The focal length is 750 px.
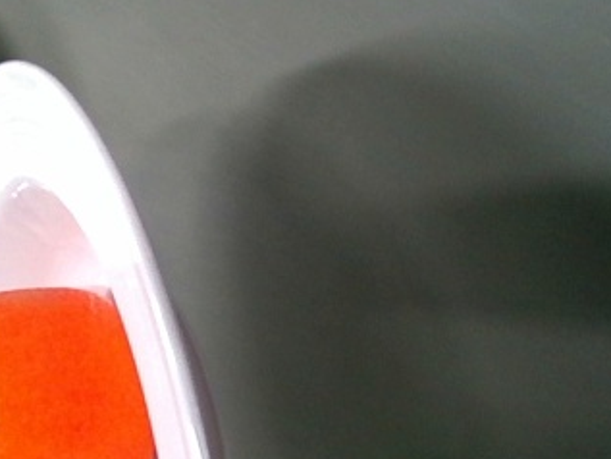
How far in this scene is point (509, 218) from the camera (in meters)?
0.175

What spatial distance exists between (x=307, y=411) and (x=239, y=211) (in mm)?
75

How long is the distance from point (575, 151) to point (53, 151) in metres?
0.113

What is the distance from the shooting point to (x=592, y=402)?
0.169 metres

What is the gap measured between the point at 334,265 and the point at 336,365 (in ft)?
0.116

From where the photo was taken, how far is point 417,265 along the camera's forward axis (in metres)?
0.201

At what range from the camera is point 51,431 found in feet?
0.564

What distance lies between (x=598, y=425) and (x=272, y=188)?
0.395 ft

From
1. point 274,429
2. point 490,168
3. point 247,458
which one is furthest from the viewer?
point 247,458

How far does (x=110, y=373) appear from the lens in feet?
0.598

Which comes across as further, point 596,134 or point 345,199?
point 345,199

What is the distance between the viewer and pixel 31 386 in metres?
0.172

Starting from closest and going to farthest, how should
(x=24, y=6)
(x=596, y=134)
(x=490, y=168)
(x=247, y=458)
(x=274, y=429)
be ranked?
(x=596, y=134) < (x=490, y=168) < (x=274, y=429) < (x=247, y=458) < (x=24, y=6)

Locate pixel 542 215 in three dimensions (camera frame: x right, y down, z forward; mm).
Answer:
(50, -3, 167)

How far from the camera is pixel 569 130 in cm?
15.8

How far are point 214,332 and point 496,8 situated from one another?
17.8 centimetres

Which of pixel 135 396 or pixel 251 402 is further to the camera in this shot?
pixel 251 402

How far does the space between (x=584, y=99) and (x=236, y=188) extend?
5.19 inches

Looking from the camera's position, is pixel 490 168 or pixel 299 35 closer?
pixel 490 168

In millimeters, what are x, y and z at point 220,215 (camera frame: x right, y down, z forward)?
(-31, -5, 273)

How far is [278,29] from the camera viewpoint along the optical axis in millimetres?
219

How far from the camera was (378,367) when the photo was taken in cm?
22.4

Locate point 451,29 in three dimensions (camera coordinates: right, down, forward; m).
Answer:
(0.031, -0.043, 0.174)
